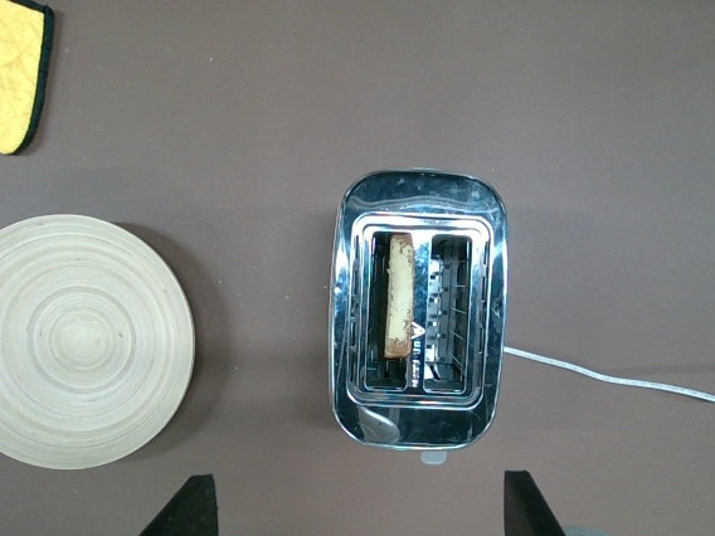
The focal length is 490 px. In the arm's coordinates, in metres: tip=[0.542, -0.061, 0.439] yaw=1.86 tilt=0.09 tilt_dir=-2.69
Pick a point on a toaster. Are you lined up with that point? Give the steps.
Toaster: at (419, 201)
Spot straight below the gripper: (383, 361)
Gap right in the picture ≈ 0.033 m
Gap up in the picture ≈ 0.140 m
Picture right, in the arm's axes = (cos(yaw), sin(yaw)) = (cos(1.86), sin(1.86)) = (-0.285, 0.958)
Picture up, in the arm's axes = (-sin(yaw), cos(yaw)) = (-0.958, -0.285)
Move = gap right × picture right + gap up × picture up = 0.033 × (-0.285, 0.958) + 0.140 × (-0.958, -0.285) = (-0.144, -0.008) m
Goal = tip + move = (0.542, -0.061) + (-0.144, -0.008) = (0.398, -0.069) m
Distance to move = √((-0.144)² + (-0.008)²) = 0.144 m
Lined up (within 0.02 m)? 0.144 ≥ 0.02, so no
